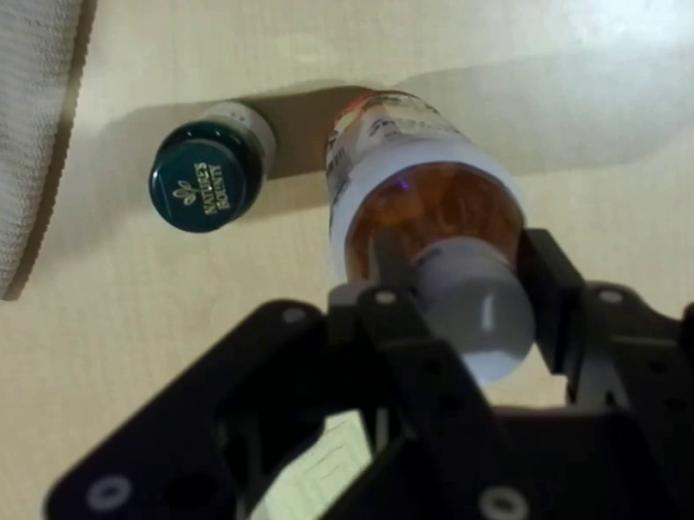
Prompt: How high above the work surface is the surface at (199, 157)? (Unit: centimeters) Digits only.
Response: 10.9

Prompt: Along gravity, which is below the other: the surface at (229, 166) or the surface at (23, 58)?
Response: surface at (23, 58)

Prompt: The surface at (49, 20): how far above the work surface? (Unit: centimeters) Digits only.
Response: 1.6

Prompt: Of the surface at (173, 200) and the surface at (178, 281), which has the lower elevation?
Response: surface at (178, 281)

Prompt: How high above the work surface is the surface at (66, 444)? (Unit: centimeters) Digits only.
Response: 0.0

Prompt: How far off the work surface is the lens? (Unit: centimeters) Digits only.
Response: 36.7

